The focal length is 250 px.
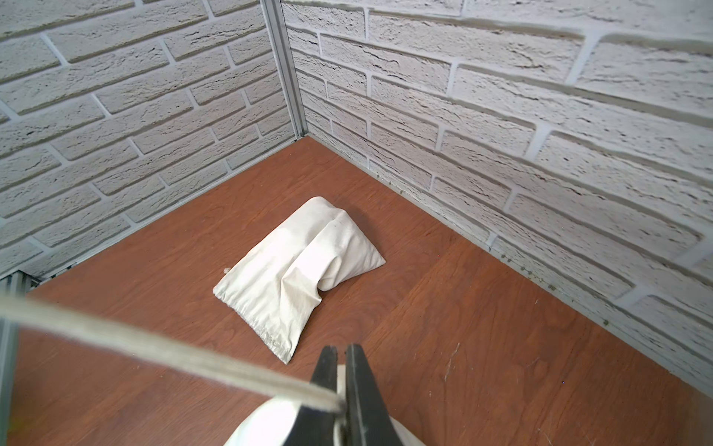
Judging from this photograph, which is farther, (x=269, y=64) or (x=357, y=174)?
(x=269, y=64)

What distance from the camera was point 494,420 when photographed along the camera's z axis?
0.974 ft

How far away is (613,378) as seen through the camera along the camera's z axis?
0.309 meters

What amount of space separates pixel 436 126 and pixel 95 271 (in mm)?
723

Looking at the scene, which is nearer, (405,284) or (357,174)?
(405,284)

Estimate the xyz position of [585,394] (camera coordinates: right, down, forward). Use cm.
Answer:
(29.2, 19.7, 30.2)

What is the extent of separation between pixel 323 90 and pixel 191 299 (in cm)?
52.3

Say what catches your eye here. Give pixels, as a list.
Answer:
- drawstring [153,348]

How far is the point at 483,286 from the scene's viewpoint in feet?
1.311

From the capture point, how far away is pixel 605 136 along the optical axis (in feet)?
0.908

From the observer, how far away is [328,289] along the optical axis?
0.406 meters

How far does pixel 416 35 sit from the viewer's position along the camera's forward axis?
14.81 inches

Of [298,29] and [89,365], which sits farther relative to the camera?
[298,29]

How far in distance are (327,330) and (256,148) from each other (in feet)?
1.875

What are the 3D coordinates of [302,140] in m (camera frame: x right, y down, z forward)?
(-0.121, -0.214, 0.732)

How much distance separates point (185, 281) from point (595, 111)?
64.8cm

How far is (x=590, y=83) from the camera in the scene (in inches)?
10.36

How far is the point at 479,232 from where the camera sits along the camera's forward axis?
47.4 cm
